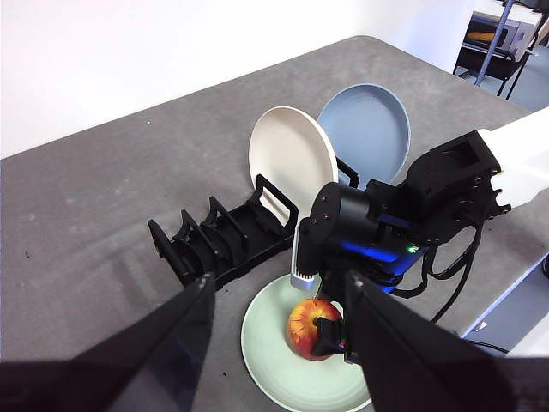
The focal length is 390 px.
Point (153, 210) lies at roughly 69.4 centimeters from the camera.
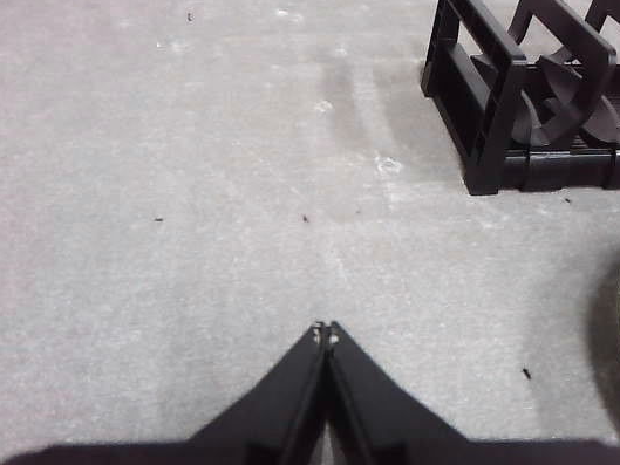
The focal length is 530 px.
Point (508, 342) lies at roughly 22.3 centimeters from the camera.
